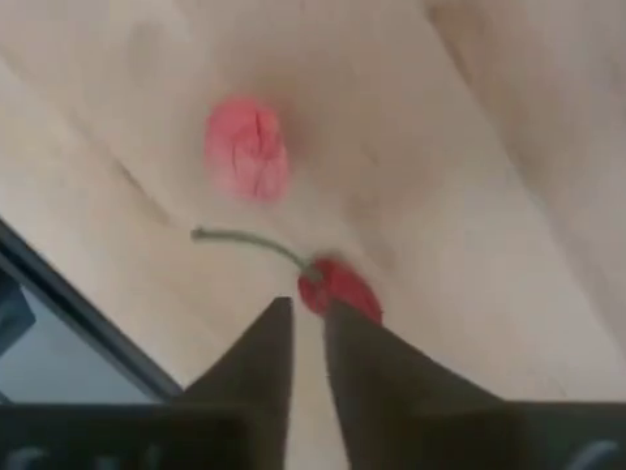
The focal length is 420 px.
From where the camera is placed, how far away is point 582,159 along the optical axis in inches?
4.32

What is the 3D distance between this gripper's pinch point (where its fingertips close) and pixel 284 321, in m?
0.021

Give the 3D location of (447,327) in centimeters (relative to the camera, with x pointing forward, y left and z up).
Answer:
(14.0, -4.3, -3.0)

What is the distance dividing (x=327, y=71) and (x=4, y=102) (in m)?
0.099

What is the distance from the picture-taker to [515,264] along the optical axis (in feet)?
0.414

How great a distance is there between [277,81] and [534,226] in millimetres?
79

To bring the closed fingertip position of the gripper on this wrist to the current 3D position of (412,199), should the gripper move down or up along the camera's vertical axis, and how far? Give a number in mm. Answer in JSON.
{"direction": "up", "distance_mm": 29}

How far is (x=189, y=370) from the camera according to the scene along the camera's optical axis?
6.68 inches

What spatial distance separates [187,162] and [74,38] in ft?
0.146

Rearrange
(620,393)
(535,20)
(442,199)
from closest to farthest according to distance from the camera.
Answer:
(535,20) → (442,199) → (620,393)

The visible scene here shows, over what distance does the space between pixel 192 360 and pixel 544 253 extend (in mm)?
129

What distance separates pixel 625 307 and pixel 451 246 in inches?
2.05

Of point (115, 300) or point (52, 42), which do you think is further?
point (115, 300)

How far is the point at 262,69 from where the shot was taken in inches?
4.24

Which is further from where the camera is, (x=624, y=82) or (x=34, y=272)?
(x=34, y=272)

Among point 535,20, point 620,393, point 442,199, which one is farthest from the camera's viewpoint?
point 620,393

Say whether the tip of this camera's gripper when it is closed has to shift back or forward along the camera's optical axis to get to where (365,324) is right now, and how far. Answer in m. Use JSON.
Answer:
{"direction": "back", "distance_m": 0.020}

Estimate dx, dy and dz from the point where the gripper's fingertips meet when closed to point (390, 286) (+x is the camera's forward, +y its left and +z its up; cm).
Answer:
(2.6, -2.4, 0.3)

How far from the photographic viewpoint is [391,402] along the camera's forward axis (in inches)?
2.52

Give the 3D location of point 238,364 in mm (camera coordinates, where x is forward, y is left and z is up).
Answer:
(68, 12, -21)

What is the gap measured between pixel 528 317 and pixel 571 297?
0.043 feet

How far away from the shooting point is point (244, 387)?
61 mm

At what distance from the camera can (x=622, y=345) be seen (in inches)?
5.31

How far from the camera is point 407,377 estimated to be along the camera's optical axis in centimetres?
6.7

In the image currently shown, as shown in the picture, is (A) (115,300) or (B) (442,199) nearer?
(B) (442,199)

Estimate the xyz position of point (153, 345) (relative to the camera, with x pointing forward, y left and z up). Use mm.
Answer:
(165, 65, -45)

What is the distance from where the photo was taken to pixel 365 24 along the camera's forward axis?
100mm
